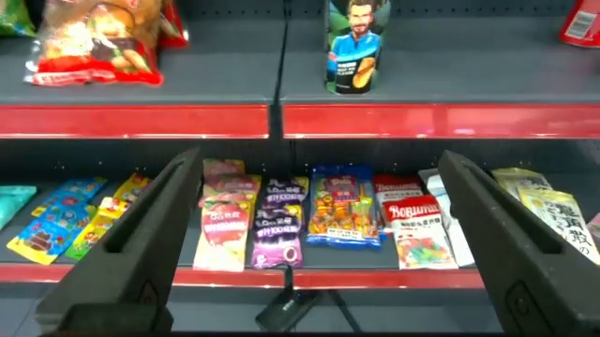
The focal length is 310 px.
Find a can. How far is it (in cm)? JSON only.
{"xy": [357, 18], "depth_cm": 30.8}
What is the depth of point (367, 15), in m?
0.31
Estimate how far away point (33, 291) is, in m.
1.05
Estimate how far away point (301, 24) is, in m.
0.56
